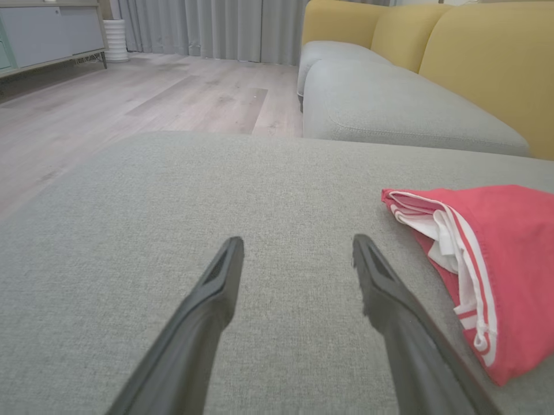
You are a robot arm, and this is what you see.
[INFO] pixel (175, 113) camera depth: 174.2 centimeters
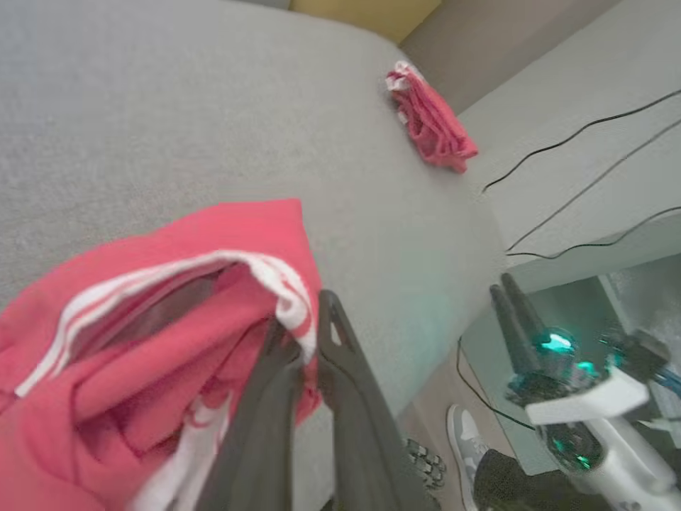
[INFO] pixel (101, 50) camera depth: 25.1 centimeters
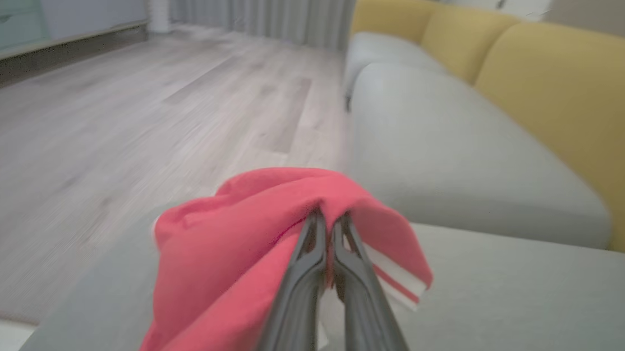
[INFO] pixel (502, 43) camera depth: 127.3 centimeters
